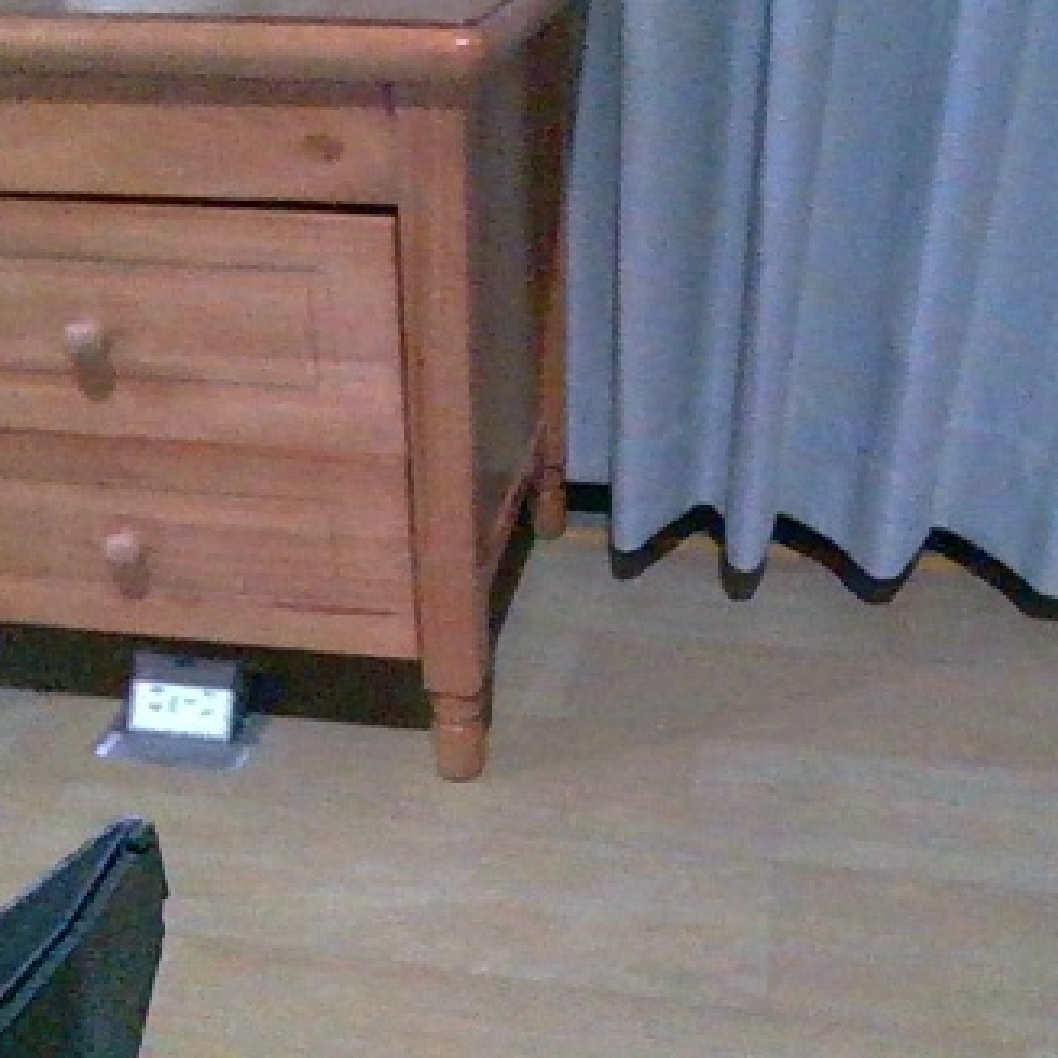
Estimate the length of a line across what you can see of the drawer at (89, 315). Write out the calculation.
Physical size ≈ 14.0 cm
Opposite edges: (83, 433), (95, 200)
Size in pixels = sqrt((95 - 83)^2 + (433 - 200)^2) = 233 px
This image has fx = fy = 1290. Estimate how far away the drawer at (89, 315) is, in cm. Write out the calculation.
Distance = focal length * physical size / size in pixels = 1290 * 14.0 / 233 = 77.5 cm
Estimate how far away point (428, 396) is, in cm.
73.5
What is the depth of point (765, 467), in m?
1.033
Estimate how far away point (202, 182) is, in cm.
70.1
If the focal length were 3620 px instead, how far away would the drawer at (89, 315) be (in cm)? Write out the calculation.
Distance = focal length * physical size / size in pixels = 3620 * 14.0 / 233 = 217.5 cm
